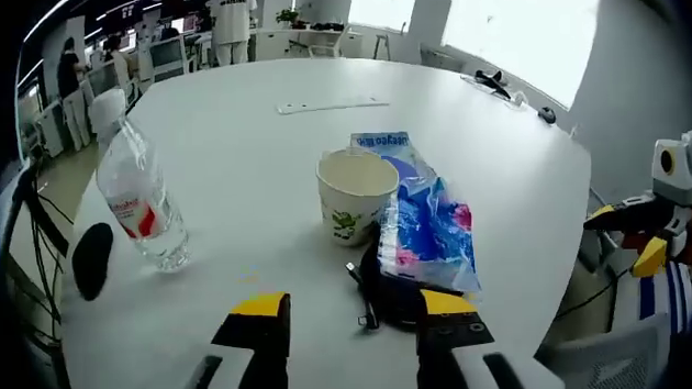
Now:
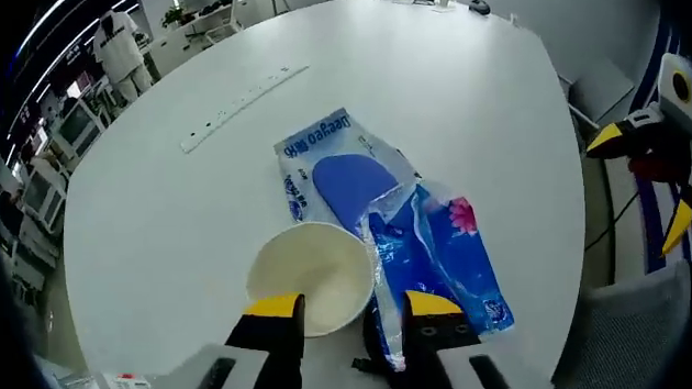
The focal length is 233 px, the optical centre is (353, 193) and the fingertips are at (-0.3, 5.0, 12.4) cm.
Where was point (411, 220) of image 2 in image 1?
[426, 197]
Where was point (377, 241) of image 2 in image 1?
[399, 205]
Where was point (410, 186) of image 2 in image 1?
[432, 179]
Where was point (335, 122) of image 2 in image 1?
[398, 138]
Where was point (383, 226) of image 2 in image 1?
[407, 197]
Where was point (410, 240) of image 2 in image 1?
[422, 213]
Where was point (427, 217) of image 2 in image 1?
[438, 201]
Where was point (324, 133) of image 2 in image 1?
[388, 141]
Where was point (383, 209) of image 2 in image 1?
[410, 186]
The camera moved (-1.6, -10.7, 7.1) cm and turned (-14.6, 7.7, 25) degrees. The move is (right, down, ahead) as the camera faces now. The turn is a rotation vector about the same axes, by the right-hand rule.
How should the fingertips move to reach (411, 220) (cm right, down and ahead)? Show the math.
Same point in image 1: (426, 197)
Lens distortion: small
Corrected for the turn = (426, 197) rotated by (14.6, -7.7, -25) degrees = (378, 114)
Shift in y = 114 - 220 = -106 px
Pixels from centre = 114 - 193 = -79 px
Depth = (focal length * move down - pixels from centre * move ahead) / shift = (233 * (-10.7) - (-79) * 7.1) / (-106) = (-2493.1 - (-560.9)) / (-106) = -1932.2 / (-106) = 18.2 cm
Right of the camera = (x - centre x) * depth / focal length = (411 - 353) * 18.2 / 233 = 4.5 cm
Down from the camera = (y - centre y) * depth / focal length = (220 - 193) * 18.2 / 233 = 2.1 cm
Offset = (right, down, depth) - fingertips = (4.5, 2.1, 18.2) - (-0.3, 5.0, 12.4) = (4.8, -2.9, 5.8) cm
Between the fingers? no
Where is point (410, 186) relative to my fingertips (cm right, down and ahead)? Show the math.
Same point in image 1: (432, 179)
Lens distortion: small
Corrected for the turn = (432, 179) rotated by (14.6, -7.7, -25) degrees = (377, 93)
Shift in y = 93 - 186 = -93 px
Pixels from centre = 93 - 193 = -100 px
Depth = (focal length * move down - pixels from centre * move ahead) / shift = (233 * (-10.7) - (-100) * 7.1) / (-93) = (-2493.1 - (-710)) / (-93) = -1783.1 / (-93) = 19.2 cm
Right of the camera = (x - centre x) * depth / focal length = (410 - 353) * 19.2 / 233 = 4.7 cm
Down from the camera = (y - centre y) * depth / focal length = (186 - 193) * 19.2 / 233 = -0.6 cm
Offset = (right, down, depth) - fingertips = (4.7, -0.6, 19.2) - (-0.3, 5.0, 12.4) = (5.0, -5.6, 6.8) cm
Between the fingers? no
